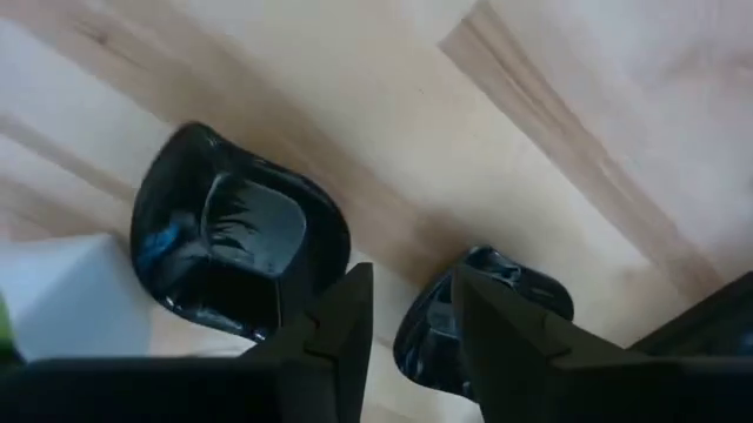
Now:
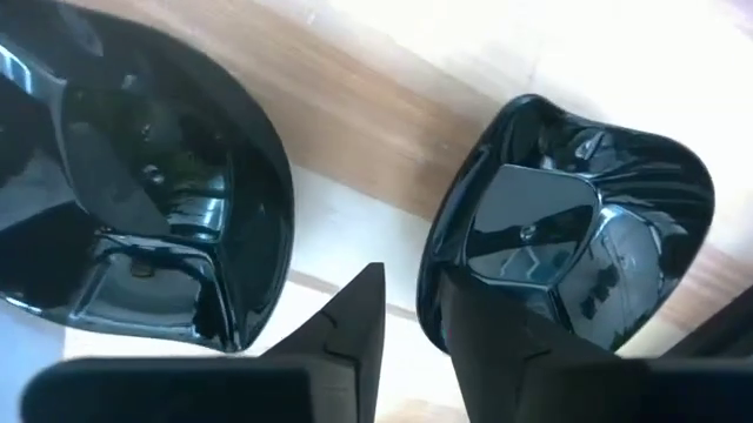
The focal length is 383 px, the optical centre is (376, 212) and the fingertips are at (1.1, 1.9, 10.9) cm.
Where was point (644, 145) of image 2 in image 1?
[540, 278]
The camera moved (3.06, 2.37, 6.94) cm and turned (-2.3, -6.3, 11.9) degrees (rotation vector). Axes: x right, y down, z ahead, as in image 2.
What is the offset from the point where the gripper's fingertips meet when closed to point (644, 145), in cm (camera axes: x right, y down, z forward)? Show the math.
Same point in image 1: (540, 278)
Lens distortion: small
Corrected for the turn = (540, 278) rotated by (2.3, 6.3, -11.9) degrees = (601, 224)
Shift in y = 224 - 145 = 79 px
Pixels from centre = 224 - 212 = 12 px
Depth = (focal length * move down - pixels from centre * move ahead) / shift = (383 * 2.37 - 12 * 6.94) / 79 = (907.71 - 83.28) / 79 = 824.43 / 79 = 10.4 cm
Right of the camera = (x - centre x) * depth / focal length = (644 - 376) * 10.4 / 383 = 7.3 cm
Down from the camera = (y - centre y) * depth / focal length = (145 - 212) * 10.4 / 383 = -1.8 cm
From the fingertips = (right, down, depth) - fingertips = (7.3, -1.8, 10.4) - (1.1, 1.9, 10.9) = (6.2, -3.7, -0.5) cm
Would closing now pinch that exact spot? no
